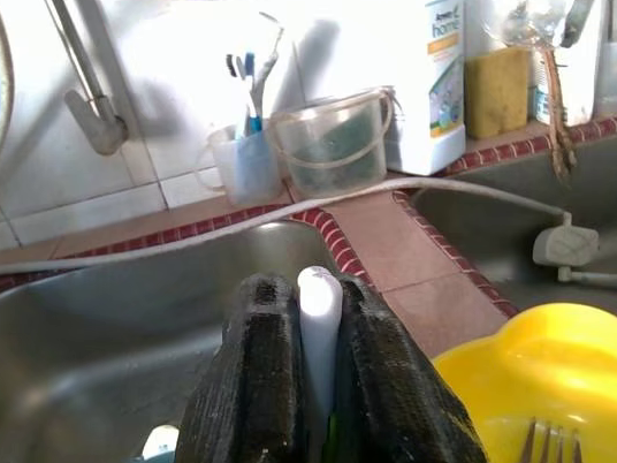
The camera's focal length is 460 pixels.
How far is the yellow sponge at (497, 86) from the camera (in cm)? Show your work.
Physical size ~ 9.2 cm
Endpoints: (497, 51), (497, 134)
Apparent size = 134 - 51 = 83 px
Depth = focal length * physical size / apparent size = 460 * 9.2 / 83 = 51.0 cm
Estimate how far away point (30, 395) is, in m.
0.509
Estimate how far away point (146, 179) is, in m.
0.551
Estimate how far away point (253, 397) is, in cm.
6.2
